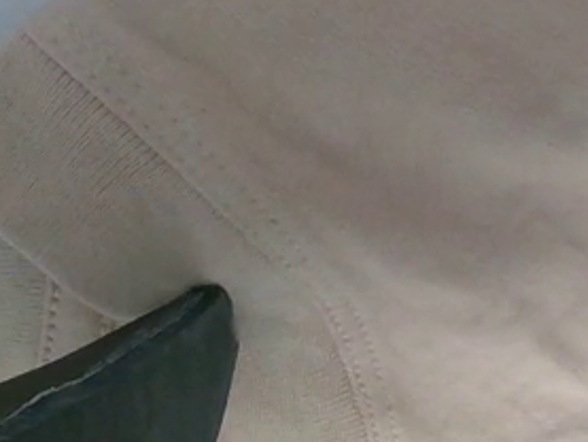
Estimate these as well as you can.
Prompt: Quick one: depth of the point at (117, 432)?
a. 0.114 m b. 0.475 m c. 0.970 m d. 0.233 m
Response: a.

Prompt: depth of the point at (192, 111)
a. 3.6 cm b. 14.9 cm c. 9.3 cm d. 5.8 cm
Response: b.

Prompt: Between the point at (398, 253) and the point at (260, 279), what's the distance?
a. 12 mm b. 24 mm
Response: b.

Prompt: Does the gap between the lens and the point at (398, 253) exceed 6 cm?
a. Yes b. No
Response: a.

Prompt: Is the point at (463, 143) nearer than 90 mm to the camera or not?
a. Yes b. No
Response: b.

